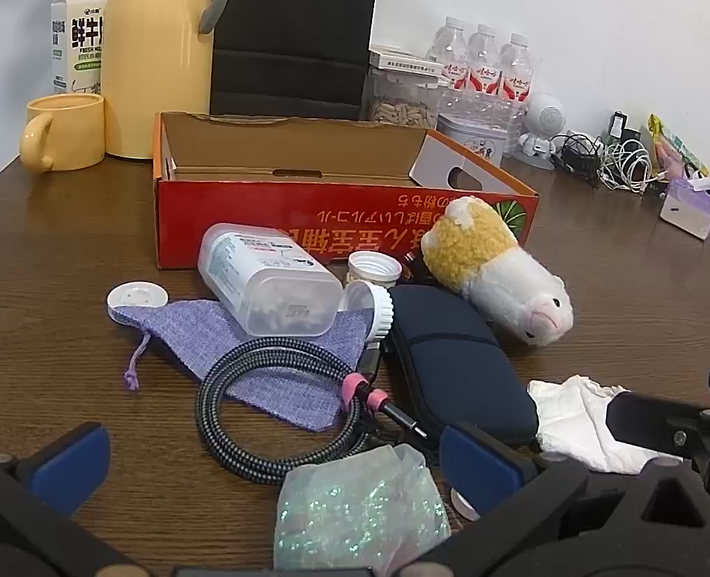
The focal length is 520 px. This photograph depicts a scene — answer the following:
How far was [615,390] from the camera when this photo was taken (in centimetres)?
31.7

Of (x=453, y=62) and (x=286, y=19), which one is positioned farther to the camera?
(x=453, y=62)

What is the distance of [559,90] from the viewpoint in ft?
2.962

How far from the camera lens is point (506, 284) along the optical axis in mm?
333

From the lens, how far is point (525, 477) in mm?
105

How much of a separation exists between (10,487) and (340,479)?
0.391 feet

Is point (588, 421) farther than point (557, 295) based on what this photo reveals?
No

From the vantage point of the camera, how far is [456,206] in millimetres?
347

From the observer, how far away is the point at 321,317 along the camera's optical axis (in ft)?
1.029

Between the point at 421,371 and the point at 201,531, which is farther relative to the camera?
the point at 421,371

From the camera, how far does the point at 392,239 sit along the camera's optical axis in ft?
1.367

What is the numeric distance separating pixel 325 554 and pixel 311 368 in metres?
0.139

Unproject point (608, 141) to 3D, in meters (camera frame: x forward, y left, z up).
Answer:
(0.934, -0.520, 0.292)

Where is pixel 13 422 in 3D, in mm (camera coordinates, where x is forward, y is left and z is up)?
(218, 172, -69)

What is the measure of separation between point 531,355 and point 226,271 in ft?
0.724

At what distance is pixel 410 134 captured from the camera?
61.9cm

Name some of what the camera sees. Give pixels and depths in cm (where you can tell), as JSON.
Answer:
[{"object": "crinkled iridescent plastic bag", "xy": [360, 506], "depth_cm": 16.2}, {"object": "woven lilac drawstring bag", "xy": [196, 331], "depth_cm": 28.7}, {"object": "braided cable", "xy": [280, 412]}]

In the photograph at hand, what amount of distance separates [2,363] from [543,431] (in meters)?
0.316
